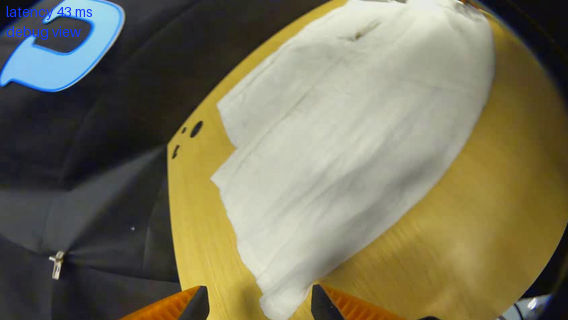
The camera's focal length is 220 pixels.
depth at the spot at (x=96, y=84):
35cm
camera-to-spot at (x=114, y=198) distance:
49cm
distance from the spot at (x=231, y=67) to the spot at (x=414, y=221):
62cm
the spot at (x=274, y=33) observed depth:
55cm
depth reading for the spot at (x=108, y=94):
39cm
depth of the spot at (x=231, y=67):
58cm
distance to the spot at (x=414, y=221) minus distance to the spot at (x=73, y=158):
-25cm
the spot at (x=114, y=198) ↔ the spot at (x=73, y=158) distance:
19cm
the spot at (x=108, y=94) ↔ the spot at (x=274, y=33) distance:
50cm
